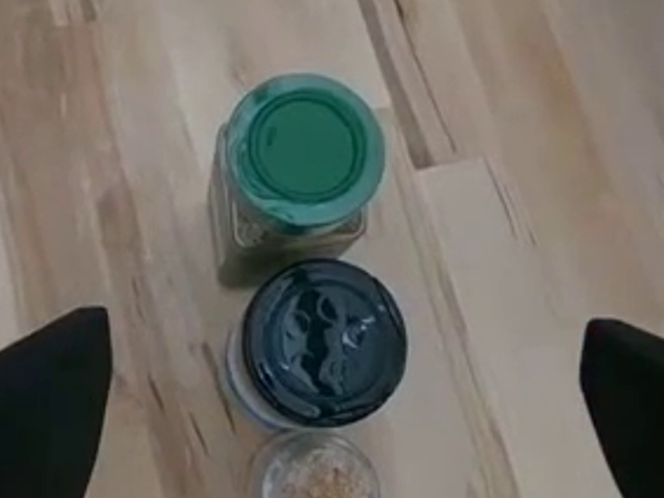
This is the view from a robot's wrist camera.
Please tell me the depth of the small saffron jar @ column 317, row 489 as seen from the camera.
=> 23.7 cm
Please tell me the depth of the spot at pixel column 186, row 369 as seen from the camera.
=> 29.4 cm
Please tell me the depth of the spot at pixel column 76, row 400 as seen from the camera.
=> 9.0 cm
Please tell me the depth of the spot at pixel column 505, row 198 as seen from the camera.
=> 33.9 cm
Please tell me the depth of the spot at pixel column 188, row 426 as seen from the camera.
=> 29.0 cm
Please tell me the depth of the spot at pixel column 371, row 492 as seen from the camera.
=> 24.2 cm
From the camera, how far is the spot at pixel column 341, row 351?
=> 20.1 cm
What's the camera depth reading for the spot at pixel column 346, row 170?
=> 21.1 cm
